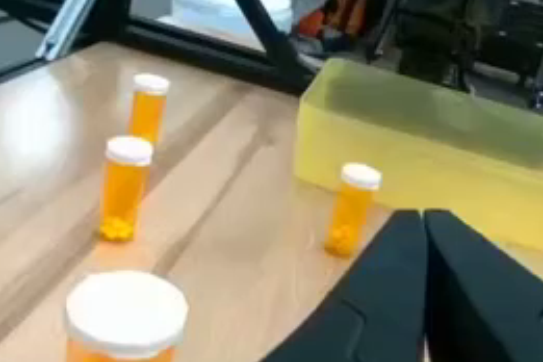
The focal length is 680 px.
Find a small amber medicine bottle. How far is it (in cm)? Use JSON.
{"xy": [360, 177], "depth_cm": 44.6}
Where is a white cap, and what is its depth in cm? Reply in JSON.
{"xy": [125, 311], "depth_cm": 25.6}
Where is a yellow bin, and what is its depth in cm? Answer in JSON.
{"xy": [471, 157], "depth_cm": 53.0}
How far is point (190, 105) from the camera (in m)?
0.660
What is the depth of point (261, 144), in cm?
61.2
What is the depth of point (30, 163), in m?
0.472
